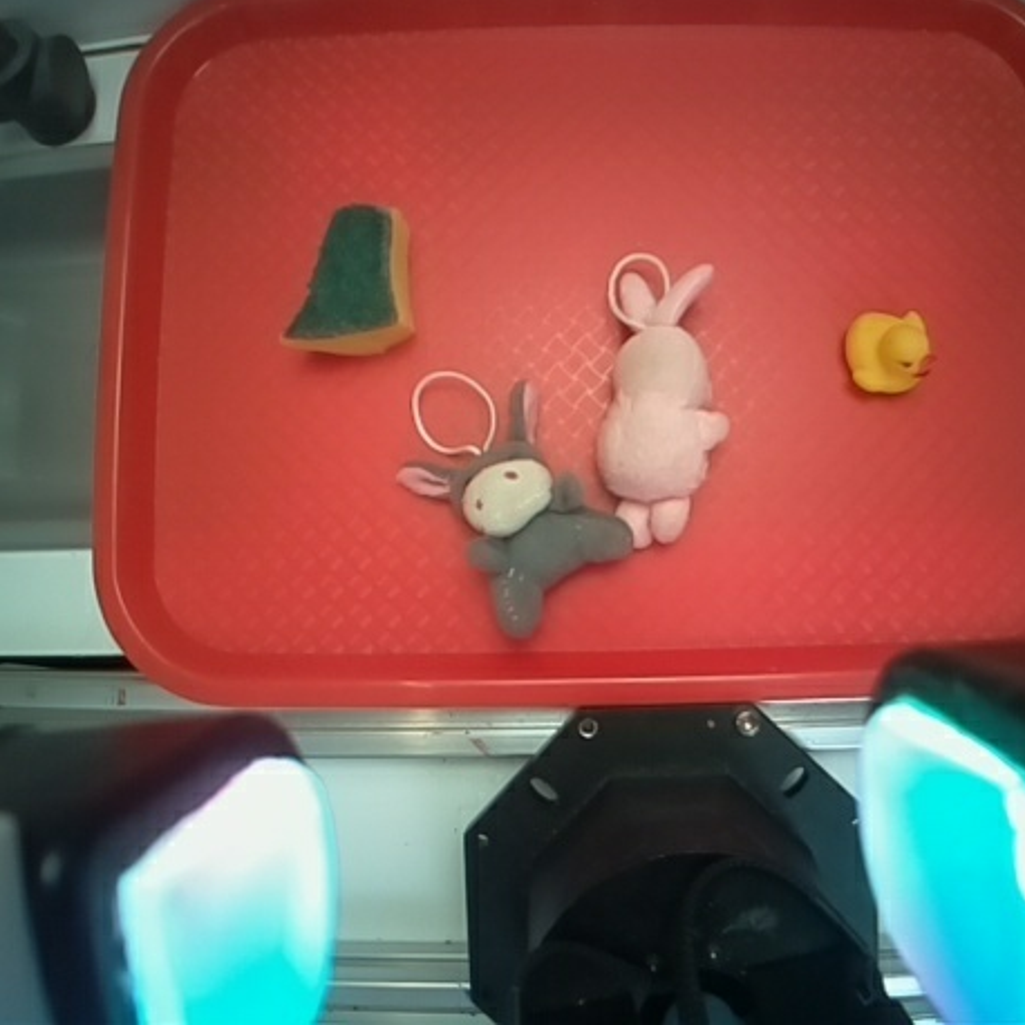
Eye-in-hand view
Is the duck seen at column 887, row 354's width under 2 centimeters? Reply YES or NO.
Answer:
NO.
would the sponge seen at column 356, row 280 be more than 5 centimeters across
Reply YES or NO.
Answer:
NO.
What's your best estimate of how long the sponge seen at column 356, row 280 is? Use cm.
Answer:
5.8
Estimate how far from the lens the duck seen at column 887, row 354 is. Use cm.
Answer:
28.6
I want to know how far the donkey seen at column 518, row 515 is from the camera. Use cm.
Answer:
27.1
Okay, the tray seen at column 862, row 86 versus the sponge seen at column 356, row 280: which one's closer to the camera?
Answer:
sponge
